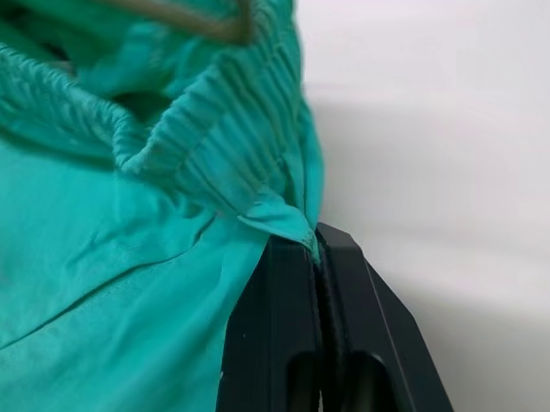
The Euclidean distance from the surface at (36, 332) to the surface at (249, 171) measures 0.077 metres.
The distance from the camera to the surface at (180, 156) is 0.072 metres.
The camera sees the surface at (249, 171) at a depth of 0.079 metres.
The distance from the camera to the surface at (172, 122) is 0.066 metres.
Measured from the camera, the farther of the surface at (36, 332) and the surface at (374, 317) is the surface at (36, 332).
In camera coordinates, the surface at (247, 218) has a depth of 0.080 metres.
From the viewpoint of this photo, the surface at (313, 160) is 0.097 metres away.
